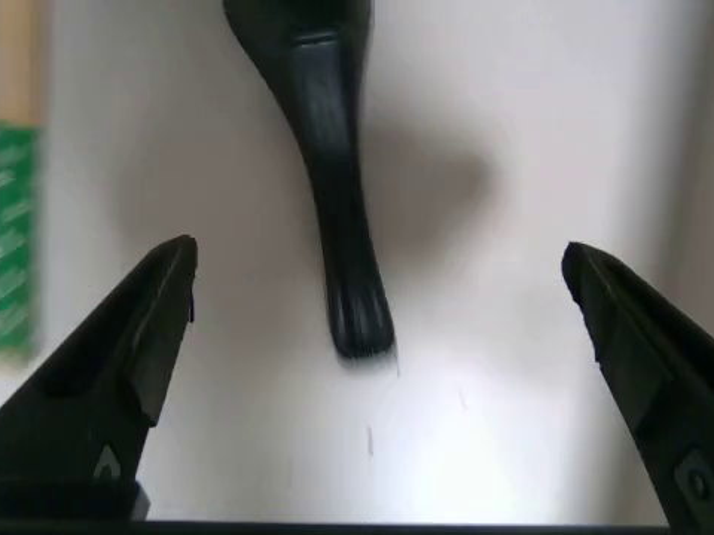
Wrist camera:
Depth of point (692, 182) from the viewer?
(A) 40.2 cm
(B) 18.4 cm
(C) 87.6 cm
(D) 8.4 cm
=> B
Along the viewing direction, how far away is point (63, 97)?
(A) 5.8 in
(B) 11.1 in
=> A
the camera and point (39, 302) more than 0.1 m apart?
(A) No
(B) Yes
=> B
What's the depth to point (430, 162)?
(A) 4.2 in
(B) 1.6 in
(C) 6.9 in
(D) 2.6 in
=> C
